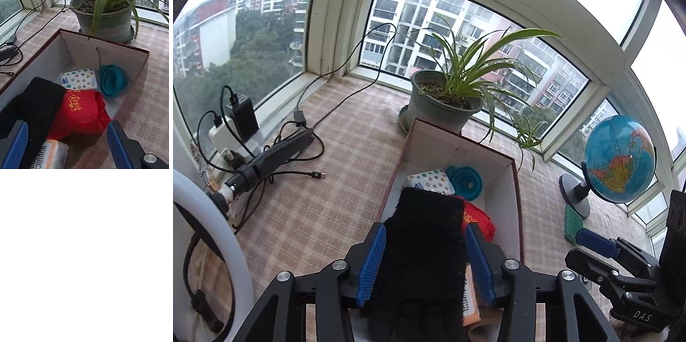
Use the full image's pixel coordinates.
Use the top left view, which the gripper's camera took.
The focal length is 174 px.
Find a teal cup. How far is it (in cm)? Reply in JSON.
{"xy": [112, 81], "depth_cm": 33.4}
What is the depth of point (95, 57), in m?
0.35
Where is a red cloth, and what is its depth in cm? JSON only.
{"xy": [80, 112], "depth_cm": 25.3}
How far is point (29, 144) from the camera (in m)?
0.23
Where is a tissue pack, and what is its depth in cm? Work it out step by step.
Location: (80, 78)
Edge pixels: (60, 79), (96, 79)
Apparent span = 96 - 60 = 36 px
Physical span ≈ 7.3 cm
Depth = focal length × physical span / apparent span = 174 × 7.3 / 36 = 35.3 cm
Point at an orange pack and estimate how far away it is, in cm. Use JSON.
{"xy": [46, 168], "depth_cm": 21.8}
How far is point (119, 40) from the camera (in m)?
0.39
